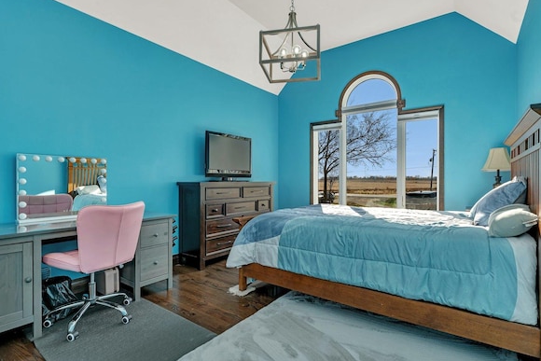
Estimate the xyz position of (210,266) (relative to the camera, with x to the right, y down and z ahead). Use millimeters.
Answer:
(-800, 1141, 3641)

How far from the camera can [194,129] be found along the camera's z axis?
4069 mm

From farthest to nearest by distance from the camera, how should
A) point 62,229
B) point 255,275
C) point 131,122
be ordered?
point 131,122
point 255,275
point 62,229

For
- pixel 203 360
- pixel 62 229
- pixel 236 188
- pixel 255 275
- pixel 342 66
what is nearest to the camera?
pixel 203 360

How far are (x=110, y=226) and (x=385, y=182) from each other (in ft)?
13.7

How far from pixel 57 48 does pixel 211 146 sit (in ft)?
6.44

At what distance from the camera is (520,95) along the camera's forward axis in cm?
341

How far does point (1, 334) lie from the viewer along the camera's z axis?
2.00 metres

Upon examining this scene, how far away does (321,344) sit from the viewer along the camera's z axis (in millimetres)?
1809

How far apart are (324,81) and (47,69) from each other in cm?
411

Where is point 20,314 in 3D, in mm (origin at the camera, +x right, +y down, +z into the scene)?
(-1753, 941, 1902)

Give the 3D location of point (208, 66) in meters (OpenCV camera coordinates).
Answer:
(-0.95, -1.73, 4.27)

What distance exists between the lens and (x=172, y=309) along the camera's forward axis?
94.8 inches

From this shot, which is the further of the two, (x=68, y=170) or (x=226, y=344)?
(x=68, y=170)

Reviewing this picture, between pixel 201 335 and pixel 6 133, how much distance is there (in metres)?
2.39

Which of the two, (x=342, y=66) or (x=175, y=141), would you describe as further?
(x=342, y=66)

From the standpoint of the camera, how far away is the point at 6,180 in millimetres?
2402

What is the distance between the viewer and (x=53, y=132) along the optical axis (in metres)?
2.68

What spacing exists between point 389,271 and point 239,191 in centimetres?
258

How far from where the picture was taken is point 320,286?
88.1 inches

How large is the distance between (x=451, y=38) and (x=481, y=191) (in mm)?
2213

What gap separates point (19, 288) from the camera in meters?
1.91

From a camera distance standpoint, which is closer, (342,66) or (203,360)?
(203,360)
